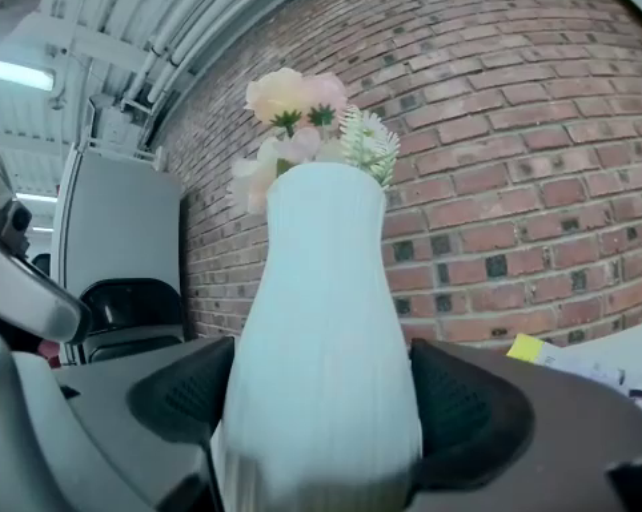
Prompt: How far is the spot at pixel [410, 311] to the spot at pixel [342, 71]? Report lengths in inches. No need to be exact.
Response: 27 inches.

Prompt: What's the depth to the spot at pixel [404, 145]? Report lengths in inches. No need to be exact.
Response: 16 inches.

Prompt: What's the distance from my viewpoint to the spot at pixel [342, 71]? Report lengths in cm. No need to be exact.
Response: 47 centimeters.

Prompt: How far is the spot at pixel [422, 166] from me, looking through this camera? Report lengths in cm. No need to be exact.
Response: 38 centimeters.

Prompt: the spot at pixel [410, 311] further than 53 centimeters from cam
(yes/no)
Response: No.

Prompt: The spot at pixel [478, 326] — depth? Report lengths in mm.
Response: 321 millimeters.

